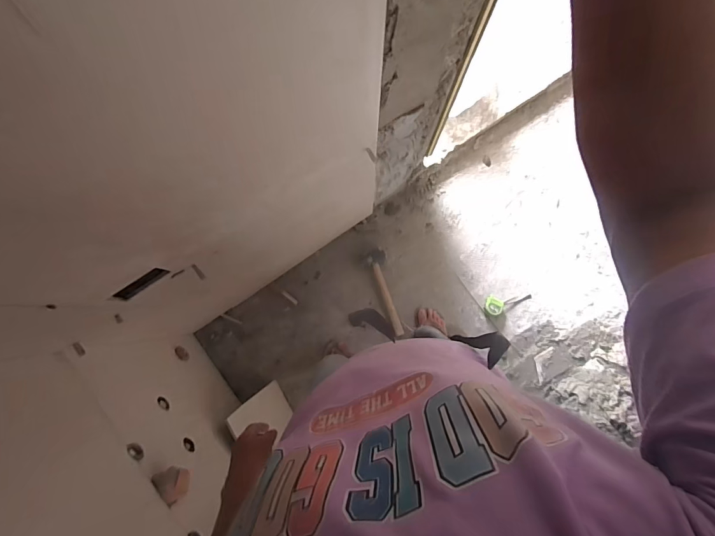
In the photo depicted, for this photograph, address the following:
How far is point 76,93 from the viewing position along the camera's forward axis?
467 mm

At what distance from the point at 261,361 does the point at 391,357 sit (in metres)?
1.04

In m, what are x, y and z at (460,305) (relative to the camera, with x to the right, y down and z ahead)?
(0.383, 0.139, 1.395)

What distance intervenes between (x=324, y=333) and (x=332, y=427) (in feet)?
3.56

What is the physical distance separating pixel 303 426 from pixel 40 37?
0.46m

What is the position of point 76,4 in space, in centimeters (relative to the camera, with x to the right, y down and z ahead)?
(-27.7, -26.1, 41.8)

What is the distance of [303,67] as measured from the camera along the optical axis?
0.54 metres

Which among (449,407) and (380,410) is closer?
(449,407)

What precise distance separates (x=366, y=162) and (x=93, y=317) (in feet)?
2.09

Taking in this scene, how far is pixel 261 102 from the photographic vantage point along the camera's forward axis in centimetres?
57.9

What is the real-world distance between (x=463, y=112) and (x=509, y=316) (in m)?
0.77

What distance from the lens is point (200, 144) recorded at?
0.60 meters

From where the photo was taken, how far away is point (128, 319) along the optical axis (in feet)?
2.82

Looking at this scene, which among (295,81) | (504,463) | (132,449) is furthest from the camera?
(132,449)

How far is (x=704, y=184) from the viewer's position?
224 mm

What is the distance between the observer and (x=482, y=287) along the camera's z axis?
1404 mm

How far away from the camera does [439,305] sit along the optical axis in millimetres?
1393

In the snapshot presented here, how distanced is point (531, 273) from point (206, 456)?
1230 mm

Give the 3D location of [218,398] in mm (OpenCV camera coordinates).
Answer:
(-397, 378, 1116)

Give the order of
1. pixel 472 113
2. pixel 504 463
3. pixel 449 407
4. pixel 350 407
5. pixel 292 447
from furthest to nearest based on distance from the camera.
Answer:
pixel 472 113 → pixel 350 407 → pixel 292 447 → pixel 449 407 → pixel 504 463

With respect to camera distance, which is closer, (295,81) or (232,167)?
(295,81)

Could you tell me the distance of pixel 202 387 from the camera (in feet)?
3.50
